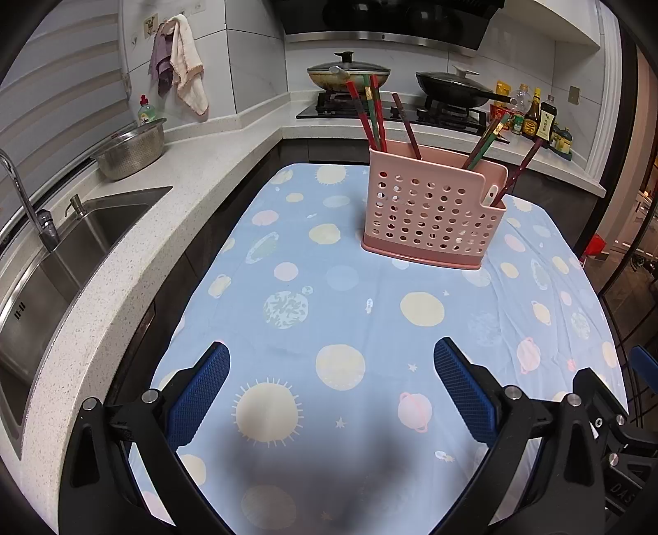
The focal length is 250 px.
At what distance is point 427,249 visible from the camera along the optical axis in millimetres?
324

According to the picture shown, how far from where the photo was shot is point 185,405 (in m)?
0.064

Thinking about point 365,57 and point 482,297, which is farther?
point 365,57

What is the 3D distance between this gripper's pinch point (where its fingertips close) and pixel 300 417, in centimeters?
12.8

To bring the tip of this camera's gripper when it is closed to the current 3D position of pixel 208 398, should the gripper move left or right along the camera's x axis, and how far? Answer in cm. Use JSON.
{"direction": "left", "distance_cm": 4.7}

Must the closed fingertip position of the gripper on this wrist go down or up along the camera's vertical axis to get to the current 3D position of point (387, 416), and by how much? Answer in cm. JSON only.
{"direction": "down", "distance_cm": 10.3}

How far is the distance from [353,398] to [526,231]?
0.456 meters

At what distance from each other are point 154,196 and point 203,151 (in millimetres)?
229

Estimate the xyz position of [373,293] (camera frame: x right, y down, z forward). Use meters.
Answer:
(0.053, 0.032, 0.302)

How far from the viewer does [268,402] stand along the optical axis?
0.210 metres

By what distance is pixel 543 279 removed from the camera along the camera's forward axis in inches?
12.01

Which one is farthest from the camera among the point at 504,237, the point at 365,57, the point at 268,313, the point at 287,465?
the point at 365,57

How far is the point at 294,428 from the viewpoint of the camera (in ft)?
0.635

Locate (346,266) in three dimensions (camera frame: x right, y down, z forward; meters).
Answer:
(0.023, -0.001, 0.332)

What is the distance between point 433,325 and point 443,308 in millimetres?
31

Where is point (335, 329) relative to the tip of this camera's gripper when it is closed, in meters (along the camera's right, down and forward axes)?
(0.007, 0.032, 0.136)

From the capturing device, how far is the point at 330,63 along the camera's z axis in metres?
0.732

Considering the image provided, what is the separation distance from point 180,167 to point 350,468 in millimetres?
648

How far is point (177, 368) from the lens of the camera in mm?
226

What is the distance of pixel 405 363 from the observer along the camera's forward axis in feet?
0.778

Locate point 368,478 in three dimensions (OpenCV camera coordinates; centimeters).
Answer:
(3.4, 18.1, 15.8)

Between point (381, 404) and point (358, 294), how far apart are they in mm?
133

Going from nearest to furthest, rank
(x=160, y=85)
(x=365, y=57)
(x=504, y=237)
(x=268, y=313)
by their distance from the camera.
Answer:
(x=268, y=313) → (x=504, y=237) → (x=160, y=85) → (x=365, y=57)

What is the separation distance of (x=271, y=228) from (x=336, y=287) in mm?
157

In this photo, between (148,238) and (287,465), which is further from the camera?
(148,238)

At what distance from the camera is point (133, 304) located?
0.767 feet

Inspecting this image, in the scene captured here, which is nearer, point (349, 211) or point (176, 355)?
point (176, 355)
